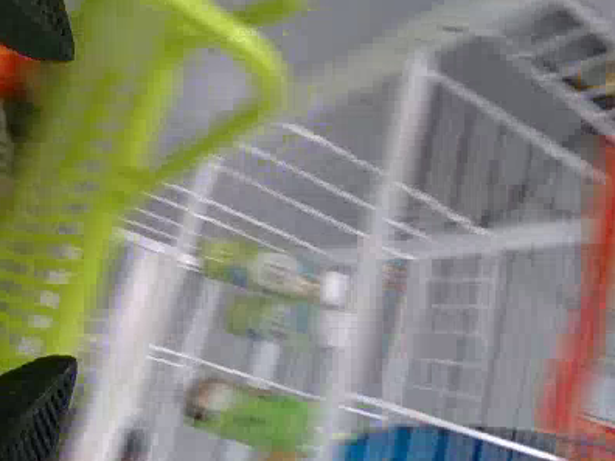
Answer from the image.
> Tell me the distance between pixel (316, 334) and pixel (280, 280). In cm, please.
approx. 8.5 centimeters
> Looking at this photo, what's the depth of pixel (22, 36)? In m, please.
approx. 0.143 meters
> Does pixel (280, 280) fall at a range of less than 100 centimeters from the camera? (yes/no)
yes
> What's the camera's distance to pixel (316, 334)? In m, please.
approx. 0.725 meters
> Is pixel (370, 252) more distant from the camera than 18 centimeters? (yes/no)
yes
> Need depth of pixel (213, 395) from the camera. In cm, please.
approx. 73.4 centimeters
